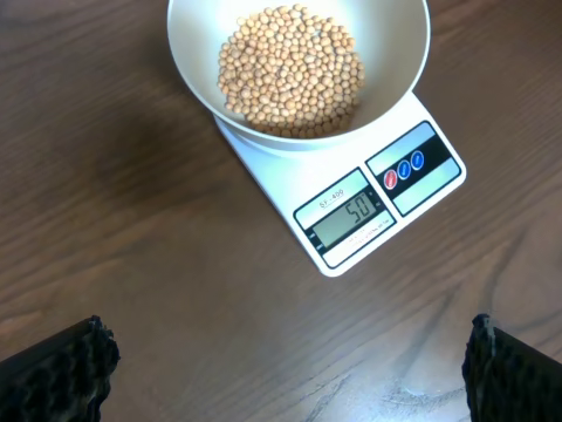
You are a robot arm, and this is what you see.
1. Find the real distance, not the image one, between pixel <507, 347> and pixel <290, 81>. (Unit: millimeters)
about 249 millimeters
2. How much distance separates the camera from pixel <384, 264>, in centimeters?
about 31.3 centimeters
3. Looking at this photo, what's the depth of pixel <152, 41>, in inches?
about 13.6 inches
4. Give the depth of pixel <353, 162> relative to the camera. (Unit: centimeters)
about 30.7 centimeters
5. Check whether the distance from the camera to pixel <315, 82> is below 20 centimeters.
no
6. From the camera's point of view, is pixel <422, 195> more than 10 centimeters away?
yes
